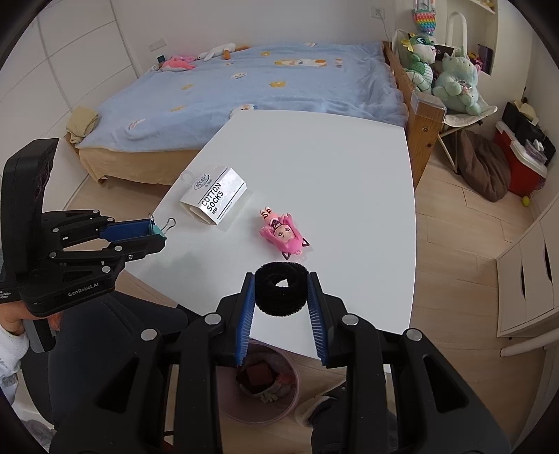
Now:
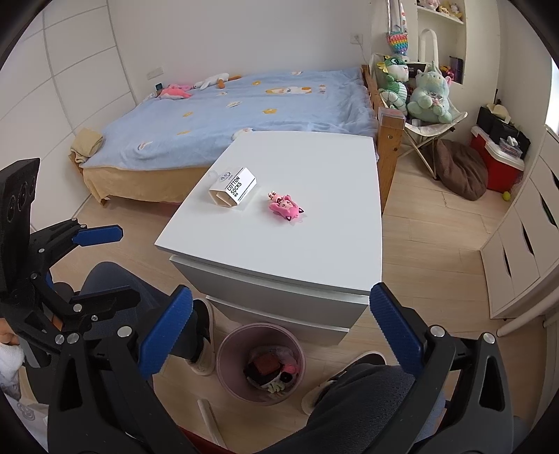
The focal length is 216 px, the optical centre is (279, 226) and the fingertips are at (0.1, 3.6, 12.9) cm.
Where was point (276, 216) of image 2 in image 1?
[270, 246]
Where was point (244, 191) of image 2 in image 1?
[227, 204]
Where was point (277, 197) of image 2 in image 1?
[273, 217]
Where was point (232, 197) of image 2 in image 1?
[209, 215]
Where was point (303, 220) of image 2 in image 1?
[307, 257]
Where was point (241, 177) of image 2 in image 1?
[223, 184]
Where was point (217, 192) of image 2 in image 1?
[190, 206]
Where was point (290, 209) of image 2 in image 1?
[290, 241]
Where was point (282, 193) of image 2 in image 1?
[281, 211]
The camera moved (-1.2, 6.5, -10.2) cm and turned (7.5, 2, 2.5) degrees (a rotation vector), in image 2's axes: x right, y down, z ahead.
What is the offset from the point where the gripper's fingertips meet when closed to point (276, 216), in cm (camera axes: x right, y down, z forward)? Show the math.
In image 1: (270, 246)
Lens distortion: small
Corrected for the turn = (270, 246) rotated by (-7.5, -2, -2.5) degrees = (264, 276)
Parallax in y = 276 − 216 = 60 px
Pixels from centre = 276 − 226 = 50 px
Depth = (focal length × move down − pixels from centre × move ahead) ÷ parallax = (216 × 6.5 − 50 × (-10.2)) ÷ 60 = (1404 − (-510)) ÷ 60 = 1914 ÷ 60 = 31.9 cm
Right of the camera = (x − centre x) × depth ÷ focal length = (276 − 279) × 31.9 ÷ 216 = -0.4 cm
Down from the camera = (y − centre y) × depth ÷ focal length = (216 − 226) × 31.9 ÷ 216 = -1.5 cm
Offset = (right, down, depth) − fingertips = (-0.4, -1.5, 31.9) − (0.1, 3.6, 12.9) = (-0.5, -5.1, 19.0) cm
Would closing now pinch that exact spot? no
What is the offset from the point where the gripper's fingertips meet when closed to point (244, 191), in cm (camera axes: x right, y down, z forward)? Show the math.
In image 1: (227, 204)
Lens distortion: small
Corrected for the turn = (227, 204) rotated by (-7.5, -2, -2.5) degrees = (219, 235)
Parallax in y = 235 − 191 = 44 px
Pixels from centre = 235 − 226 = 9 px
Depth = (focal length × move down − pixels from centre × move ahead) ÷ parallax = (216 × 6.5 − 9 × (-10.2)) ÷ 44 = (1404 − (-91.8)) ÷ 44 = 1495.8 ÷ 44 = 34.0 cm
Right of the camera = (x − centre x) × depth ÷ focal length = (244 − 279) × 34.0 ÷ 216 = -5.5 cm
Down from the camera = (y − centre y) × depth ÷ focal length = (191 − 226) × 34.0 ÷ 216 = -5.5 cm
Offset = (right, down, depth) − fingertips = (-5.5, -5.5, 34.0) − (0.1, 3.6, 12.9) = (-5.6, -9.1, 21.1) cm
Would closing now pinch that exact spot? no
